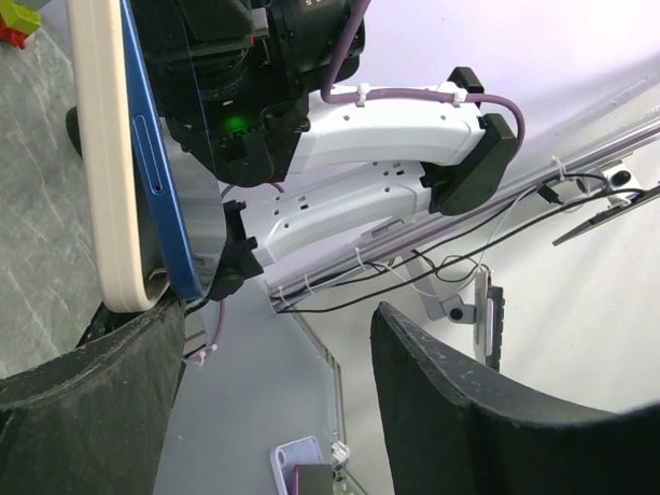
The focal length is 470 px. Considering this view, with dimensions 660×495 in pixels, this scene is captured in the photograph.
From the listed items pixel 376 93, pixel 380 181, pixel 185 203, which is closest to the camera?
pixel 185 203

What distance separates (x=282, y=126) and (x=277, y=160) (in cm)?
3.1

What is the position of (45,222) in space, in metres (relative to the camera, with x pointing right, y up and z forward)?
(-0.279, 0.025, 0.435)

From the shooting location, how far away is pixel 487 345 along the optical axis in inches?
26.29

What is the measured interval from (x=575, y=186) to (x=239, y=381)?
607 mm

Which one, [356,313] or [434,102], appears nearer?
[434,102]

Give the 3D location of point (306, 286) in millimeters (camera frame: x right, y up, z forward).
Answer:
(-46, -73, 864)

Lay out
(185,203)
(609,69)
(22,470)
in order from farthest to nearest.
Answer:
(609,69)
(185,203)
(22,470)

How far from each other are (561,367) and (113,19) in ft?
4.772

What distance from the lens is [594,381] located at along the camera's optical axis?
1368mm

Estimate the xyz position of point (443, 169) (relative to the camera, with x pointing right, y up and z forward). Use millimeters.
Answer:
(111, 77, 470)

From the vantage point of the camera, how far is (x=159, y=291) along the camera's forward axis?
0.442ft

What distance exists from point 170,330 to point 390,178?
37.9 cm

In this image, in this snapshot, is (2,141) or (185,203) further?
(2,141)

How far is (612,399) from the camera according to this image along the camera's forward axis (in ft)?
4.653

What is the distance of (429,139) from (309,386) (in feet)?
1.937

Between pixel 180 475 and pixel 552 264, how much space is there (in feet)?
3.152

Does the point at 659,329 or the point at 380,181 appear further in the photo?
the point at 659,329

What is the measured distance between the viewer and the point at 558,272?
1.132 meters

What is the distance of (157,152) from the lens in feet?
0.385

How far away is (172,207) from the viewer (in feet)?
0.400

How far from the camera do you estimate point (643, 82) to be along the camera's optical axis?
2.678ft

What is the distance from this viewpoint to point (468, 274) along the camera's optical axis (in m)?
0.902
